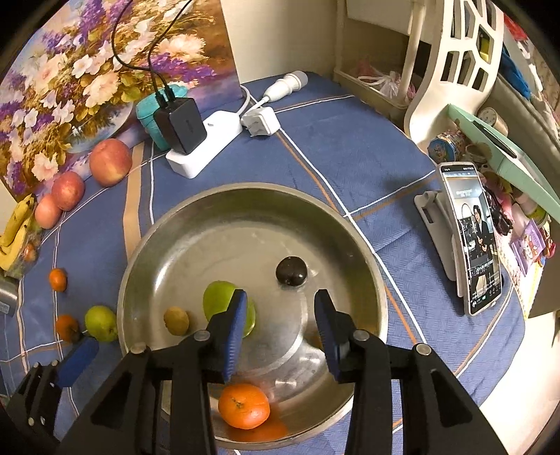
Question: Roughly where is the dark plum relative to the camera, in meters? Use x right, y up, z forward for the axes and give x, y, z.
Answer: (0.010, -0.025, 0.173)

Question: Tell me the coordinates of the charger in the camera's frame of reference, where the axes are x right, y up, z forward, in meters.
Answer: (-0.110, 0.130, 0.202)

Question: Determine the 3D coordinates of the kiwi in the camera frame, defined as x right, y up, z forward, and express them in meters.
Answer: (-0.089, -0.070, 0.162)

